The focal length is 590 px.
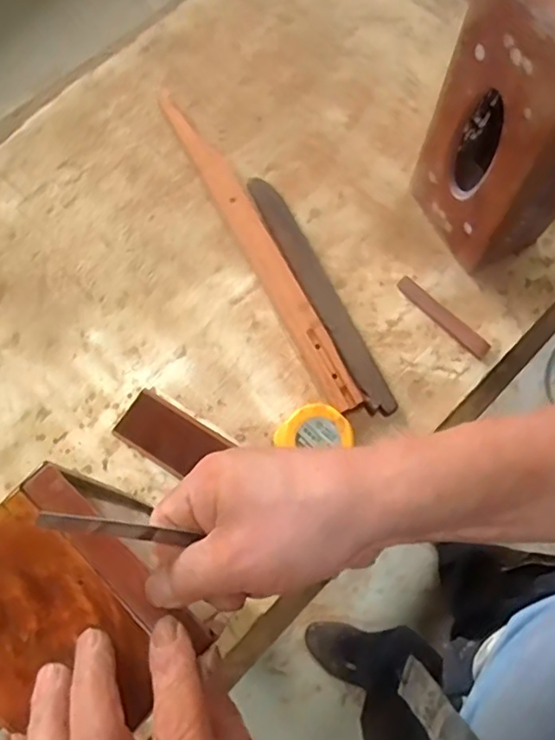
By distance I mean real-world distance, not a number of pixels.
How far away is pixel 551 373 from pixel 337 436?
101.8cm

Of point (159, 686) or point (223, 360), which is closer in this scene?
point (159, 686)

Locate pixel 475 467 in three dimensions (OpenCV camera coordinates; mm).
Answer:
(84, 41, 251)

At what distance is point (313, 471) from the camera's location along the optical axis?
25.5cm

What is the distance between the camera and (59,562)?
283 mm

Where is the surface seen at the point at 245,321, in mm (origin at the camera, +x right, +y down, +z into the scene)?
(-33, -51, 615)

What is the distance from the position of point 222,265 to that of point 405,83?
1.060ft

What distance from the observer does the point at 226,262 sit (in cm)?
63.4

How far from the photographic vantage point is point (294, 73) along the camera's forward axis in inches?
28.31

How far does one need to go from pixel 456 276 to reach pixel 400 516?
1.425 ft

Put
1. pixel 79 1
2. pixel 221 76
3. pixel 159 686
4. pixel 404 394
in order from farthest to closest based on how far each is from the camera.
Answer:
pixel 79 1
pixel 221 76
pixel 404 394
pixel 159 686

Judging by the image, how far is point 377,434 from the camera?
0.57 m

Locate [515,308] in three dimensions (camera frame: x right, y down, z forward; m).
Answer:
(0.249, -0.065, 0.617)

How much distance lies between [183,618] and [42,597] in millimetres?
68

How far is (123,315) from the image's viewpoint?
61.2 cm

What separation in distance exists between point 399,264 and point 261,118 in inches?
9.71

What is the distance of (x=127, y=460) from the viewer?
0.57 m

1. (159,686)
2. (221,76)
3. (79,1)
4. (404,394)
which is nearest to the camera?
(159,686)

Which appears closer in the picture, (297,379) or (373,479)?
(373,479)

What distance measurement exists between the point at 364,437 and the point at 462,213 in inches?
9.51

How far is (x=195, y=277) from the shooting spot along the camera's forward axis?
0.63 metres

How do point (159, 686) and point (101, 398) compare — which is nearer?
point (159, 686)

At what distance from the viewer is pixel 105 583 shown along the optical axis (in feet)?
0.93
